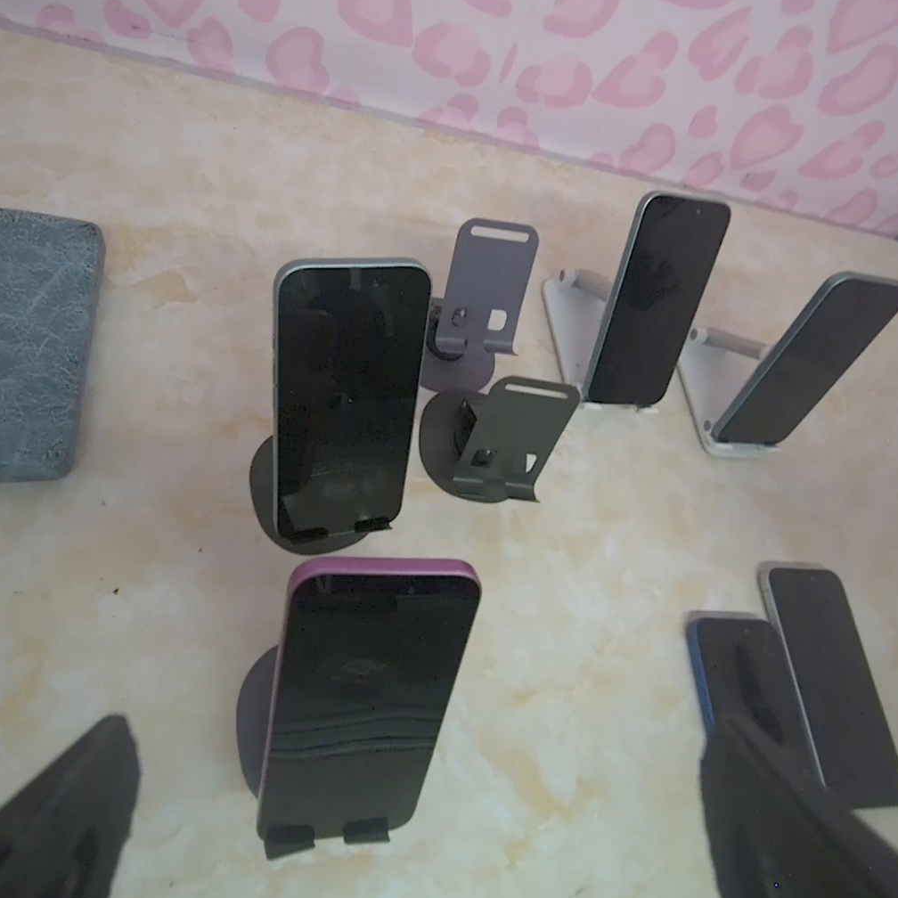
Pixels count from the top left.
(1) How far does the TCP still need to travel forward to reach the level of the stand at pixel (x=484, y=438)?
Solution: roughly 10.1 inches
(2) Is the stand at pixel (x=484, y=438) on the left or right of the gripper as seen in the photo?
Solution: right
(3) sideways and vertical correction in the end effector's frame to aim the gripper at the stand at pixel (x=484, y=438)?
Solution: 1.5 inches right, 3.6 inches down
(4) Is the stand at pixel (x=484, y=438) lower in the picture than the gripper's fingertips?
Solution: no
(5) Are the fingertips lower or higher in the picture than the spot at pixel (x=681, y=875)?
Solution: higher
